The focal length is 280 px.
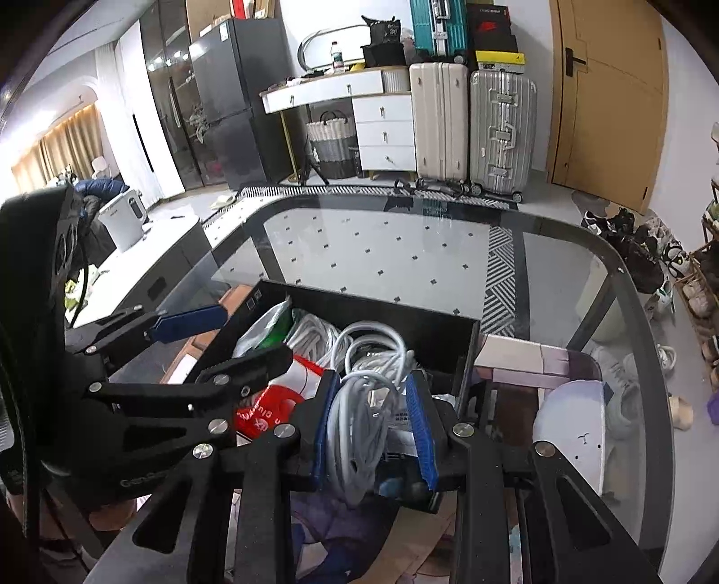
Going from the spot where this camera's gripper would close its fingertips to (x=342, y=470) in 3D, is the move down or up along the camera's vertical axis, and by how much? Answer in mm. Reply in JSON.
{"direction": "down", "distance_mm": 20}

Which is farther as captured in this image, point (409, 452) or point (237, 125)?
point (237, 125)

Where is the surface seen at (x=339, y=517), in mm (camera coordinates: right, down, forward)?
(-23, 140, 147)

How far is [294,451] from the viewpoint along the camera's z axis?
7.2cm

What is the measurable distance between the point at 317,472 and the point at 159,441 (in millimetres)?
59

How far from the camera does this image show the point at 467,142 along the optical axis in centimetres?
119.4

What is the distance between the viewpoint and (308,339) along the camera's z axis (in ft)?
0.65

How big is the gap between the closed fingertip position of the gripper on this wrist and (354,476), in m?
0.05

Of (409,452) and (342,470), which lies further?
(409,452)

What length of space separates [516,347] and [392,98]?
1473 mm

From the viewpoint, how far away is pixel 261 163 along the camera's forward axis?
1.64 m

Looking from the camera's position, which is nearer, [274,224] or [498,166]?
[274,224]

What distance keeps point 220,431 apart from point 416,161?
1.61 m

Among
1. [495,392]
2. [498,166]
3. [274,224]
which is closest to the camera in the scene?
[495,392]

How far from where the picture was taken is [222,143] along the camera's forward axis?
1588 millimetres

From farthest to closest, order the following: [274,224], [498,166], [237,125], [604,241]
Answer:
[237,125] > [498,166] > [274,224] > [604,241]

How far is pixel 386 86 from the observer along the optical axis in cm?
109.8

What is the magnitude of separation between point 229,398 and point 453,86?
1488 millimetres

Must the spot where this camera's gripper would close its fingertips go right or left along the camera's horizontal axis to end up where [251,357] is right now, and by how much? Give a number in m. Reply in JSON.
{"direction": "left", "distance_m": 0.058}

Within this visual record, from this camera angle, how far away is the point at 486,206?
0.42 m

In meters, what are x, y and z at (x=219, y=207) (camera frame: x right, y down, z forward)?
(-1.136, -0.766, 1.712)

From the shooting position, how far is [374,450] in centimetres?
10.1

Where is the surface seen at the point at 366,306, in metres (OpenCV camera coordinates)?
(-0.004, -0.003, 0.189)

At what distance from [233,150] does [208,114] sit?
16.04 inches

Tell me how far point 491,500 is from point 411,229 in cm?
41.3

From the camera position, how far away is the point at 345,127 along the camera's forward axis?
55.04 inches

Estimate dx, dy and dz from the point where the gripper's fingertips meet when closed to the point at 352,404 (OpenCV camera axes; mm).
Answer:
(-9, -1, -29)
